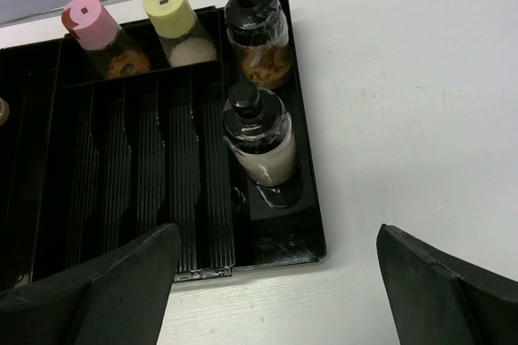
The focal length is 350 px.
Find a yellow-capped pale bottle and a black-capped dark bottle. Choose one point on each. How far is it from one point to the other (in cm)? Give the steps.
Yellow-capped pale bottle: pixel (175, 23), depth: about 37.4 cm
Black-capped dark bottle: pixel (254, 28), depth: about 34.5 cm
Gap across the image: about 8.9 cm
Depth gap = 37.4 - 34.5 = 2.9 cm
Distance = sqrt(gap across the image^2 + depth gap^2) = sqrt(8.9^2 + 2.9^2) = 9.4 cm
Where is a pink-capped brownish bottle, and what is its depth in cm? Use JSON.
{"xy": [93, 30], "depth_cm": 37.7}
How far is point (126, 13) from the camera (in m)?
0.522
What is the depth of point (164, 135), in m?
0.423
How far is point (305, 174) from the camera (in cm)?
39.9
